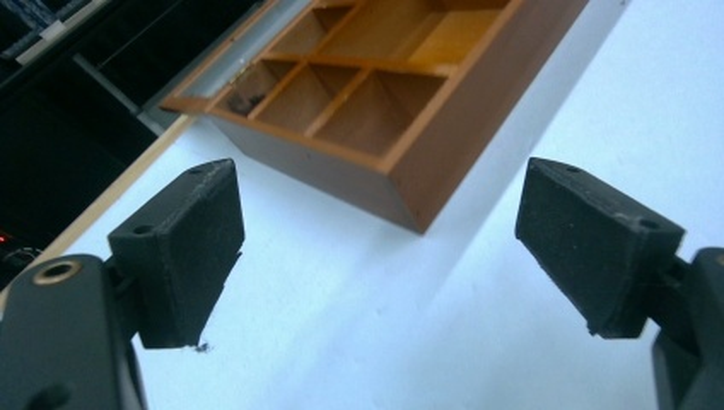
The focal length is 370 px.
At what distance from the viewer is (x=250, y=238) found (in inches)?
9.63

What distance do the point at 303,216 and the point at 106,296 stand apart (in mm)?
178

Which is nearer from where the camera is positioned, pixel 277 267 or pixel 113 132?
pixel 277 267

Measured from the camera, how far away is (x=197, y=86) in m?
0.399

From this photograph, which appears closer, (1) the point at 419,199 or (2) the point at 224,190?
(2) the point at 224,190

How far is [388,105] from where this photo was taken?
0.735ft

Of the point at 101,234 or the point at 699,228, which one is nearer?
the point at 699,228

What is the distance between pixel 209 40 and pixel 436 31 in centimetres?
132.1

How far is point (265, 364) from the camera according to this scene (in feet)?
0.594

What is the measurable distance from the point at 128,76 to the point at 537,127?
57.77 inches

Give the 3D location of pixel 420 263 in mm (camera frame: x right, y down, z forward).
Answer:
(29, 29, 184)

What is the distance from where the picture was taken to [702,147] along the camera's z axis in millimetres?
167

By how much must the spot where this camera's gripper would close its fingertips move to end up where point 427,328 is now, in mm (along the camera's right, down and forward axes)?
(24, 59, 55)

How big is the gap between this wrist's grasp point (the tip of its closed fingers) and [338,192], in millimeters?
116

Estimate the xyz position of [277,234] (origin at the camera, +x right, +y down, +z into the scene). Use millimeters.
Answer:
(-54, 19, 237)

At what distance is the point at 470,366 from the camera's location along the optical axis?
0.482 ft

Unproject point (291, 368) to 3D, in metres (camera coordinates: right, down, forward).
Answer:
(-0.034, 0.077, 0.175)

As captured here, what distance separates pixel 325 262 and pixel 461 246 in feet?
0.247

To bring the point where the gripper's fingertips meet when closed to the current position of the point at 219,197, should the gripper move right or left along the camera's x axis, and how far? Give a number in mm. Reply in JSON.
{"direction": "left", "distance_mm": 39}

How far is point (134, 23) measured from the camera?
122.9cm

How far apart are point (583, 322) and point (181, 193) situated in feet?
0.481

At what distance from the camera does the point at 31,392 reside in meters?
0.046

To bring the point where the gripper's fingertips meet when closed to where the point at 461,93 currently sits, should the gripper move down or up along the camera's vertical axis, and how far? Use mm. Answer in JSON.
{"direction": "up", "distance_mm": 50}

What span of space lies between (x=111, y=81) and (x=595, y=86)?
4.886 ft

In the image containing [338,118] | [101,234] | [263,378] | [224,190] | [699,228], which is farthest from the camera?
[101,234]

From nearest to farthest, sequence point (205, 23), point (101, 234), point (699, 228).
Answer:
1. point (699, 228)
2. point (101, 234)
3. point (205, 23)

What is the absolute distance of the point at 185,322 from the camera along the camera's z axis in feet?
0.245
